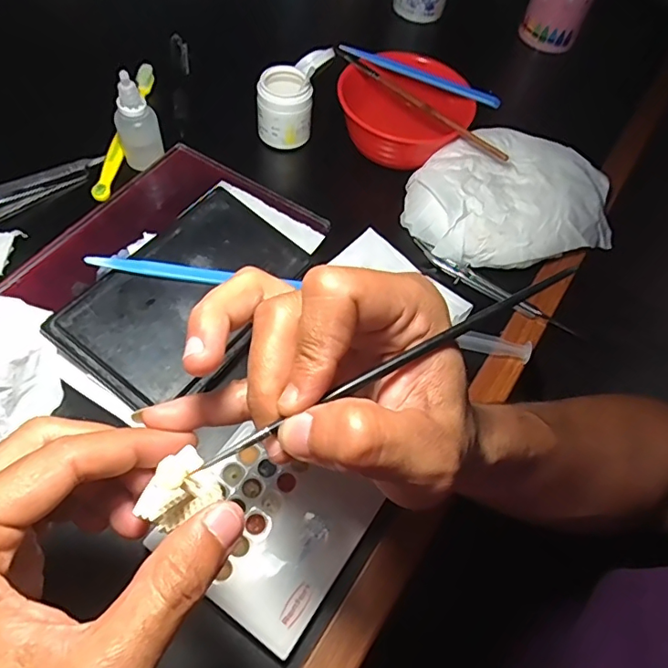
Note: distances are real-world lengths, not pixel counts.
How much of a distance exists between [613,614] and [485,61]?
588 millimetres

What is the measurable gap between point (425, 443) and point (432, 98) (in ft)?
1.179

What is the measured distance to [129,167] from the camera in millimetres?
417

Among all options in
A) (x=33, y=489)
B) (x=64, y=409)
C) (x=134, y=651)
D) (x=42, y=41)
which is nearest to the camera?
(x=134, y=651)

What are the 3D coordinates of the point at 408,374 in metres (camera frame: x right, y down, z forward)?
(0.027, 0.015, 0.191)

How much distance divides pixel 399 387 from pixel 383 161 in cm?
29.2

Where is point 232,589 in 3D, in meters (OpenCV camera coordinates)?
(-0.052, 0.130, 0.263)

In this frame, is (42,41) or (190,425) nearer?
(190,425)

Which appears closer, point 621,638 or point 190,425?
point 190,425

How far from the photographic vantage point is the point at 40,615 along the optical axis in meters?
0.154

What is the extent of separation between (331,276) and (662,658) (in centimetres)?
27.7

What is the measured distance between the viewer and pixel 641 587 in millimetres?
314

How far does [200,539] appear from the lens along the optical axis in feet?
0.544

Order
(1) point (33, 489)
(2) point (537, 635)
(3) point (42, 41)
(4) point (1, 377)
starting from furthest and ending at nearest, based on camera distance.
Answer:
1. (3) point (42, 41)
2. (2) point (537, 635)
3. (4) point (1, 377)
4. (1) point (33, 489)

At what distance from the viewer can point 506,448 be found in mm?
239

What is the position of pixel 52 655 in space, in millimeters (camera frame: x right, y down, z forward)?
(-79, 90, 145)

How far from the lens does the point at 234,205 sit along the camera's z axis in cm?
37.0

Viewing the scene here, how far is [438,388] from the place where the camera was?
0.192 metres

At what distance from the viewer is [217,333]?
18.3 cm

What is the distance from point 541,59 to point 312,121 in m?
0.309

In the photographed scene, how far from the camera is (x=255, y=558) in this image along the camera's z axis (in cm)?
27.1

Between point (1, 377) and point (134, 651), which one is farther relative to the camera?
point (1, 377)

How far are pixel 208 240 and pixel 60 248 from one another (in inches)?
4.22
